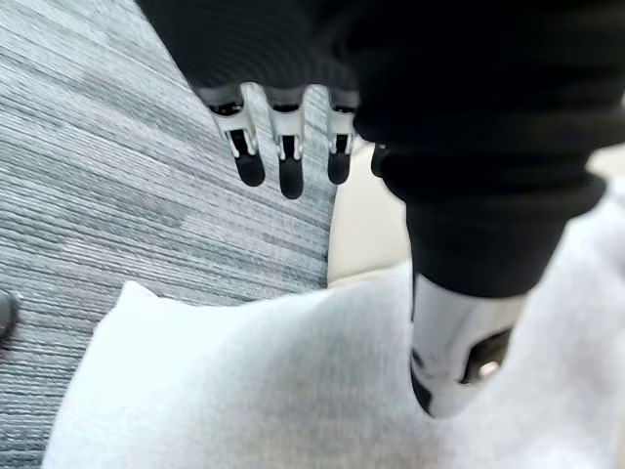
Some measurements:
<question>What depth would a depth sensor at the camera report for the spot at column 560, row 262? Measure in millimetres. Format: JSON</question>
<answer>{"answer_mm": 125}</answer>
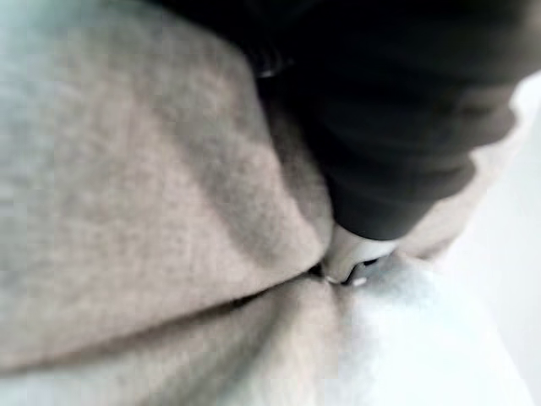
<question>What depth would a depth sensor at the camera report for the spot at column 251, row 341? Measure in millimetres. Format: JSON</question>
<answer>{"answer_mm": 78}</answer>
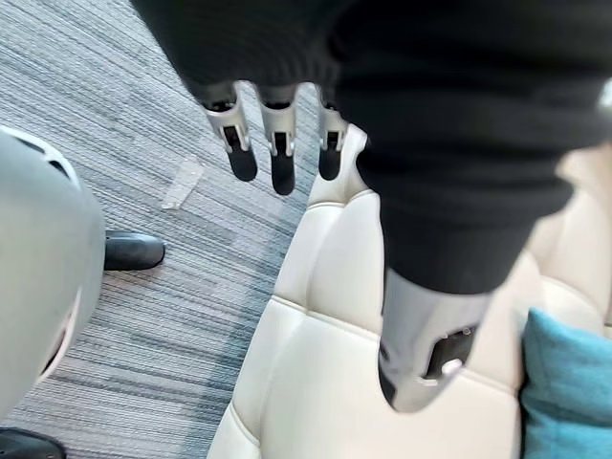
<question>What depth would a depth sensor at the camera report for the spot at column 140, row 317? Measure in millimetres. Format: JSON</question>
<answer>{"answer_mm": 526}</answer>
